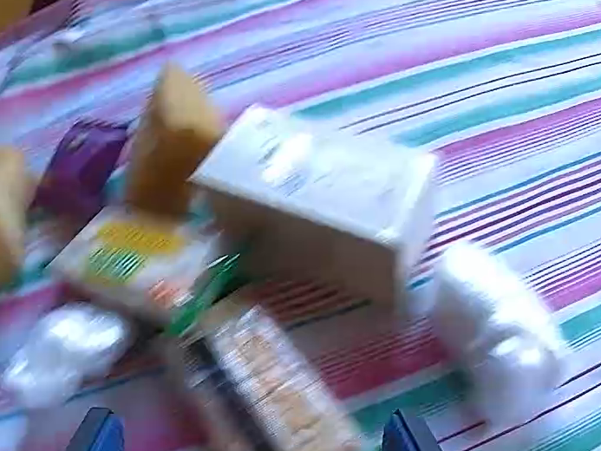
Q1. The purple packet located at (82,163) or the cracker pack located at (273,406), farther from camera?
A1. The purple packet

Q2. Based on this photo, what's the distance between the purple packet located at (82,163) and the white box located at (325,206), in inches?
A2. 5.7 in

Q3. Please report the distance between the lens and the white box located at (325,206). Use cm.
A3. 20.6 cm

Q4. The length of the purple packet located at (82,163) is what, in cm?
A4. 6.4 cm

